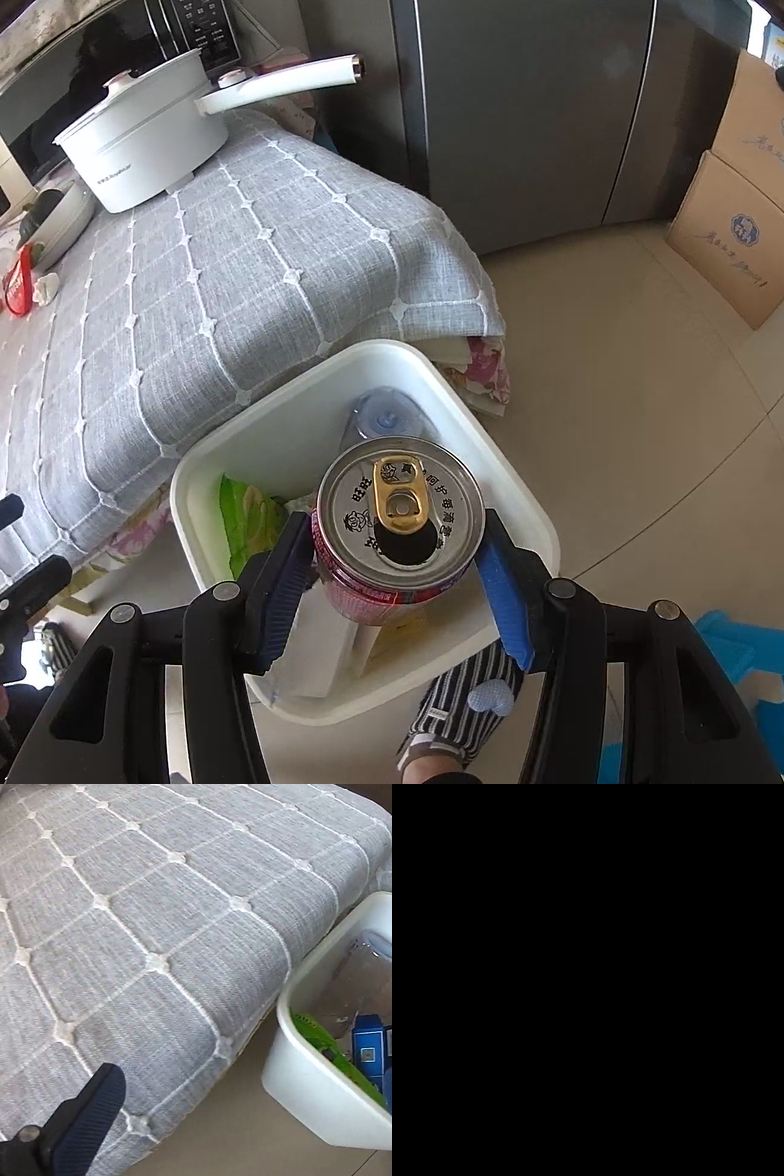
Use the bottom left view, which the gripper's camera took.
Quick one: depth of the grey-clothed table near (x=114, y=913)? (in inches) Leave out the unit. 8.5
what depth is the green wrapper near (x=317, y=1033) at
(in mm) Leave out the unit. 258
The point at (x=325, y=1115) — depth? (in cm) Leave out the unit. 30.7
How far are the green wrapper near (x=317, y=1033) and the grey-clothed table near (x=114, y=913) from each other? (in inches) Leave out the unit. 7.7
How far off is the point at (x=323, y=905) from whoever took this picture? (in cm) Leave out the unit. 21.5
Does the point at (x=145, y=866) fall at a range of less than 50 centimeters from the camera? yes
